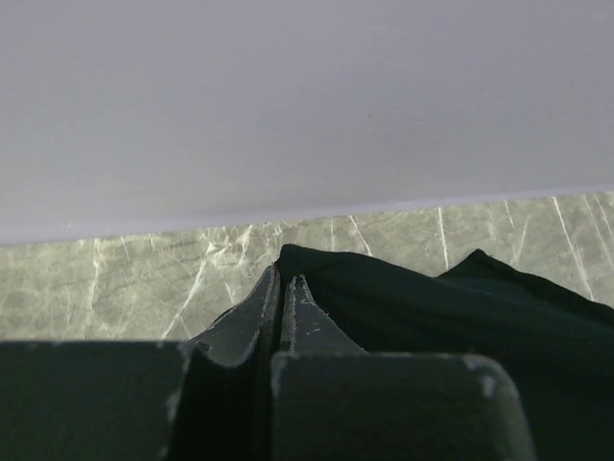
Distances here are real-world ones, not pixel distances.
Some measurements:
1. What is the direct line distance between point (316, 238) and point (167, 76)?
6.6 inches
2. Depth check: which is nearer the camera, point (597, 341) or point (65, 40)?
point (65, 40)
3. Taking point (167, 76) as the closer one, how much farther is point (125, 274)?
2.8 inches
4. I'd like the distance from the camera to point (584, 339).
11.9 inches
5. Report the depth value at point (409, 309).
11.1 inches
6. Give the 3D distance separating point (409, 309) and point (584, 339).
5.8 inches
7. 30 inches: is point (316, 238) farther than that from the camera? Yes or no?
no
